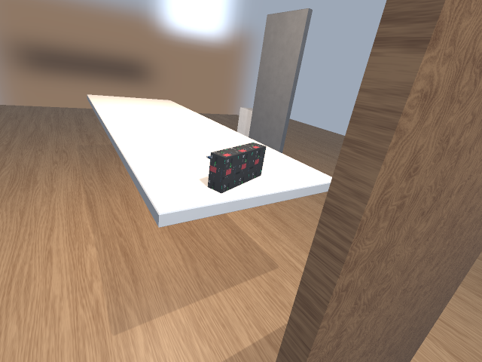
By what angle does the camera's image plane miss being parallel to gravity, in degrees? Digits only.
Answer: 23
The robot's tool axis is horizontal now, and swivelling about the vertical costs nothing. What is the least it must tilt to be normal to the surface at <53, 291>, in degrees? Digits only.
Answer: 90
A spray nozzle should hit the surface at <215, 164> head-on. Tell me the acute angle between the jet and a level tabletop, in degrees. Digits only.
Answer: 0
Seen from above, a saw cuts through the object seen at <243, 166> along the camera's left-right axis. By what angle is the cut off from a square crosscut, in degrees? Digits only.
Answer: 32
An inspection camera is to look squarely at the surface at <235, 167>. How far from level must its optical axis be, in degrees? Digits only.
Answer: 0
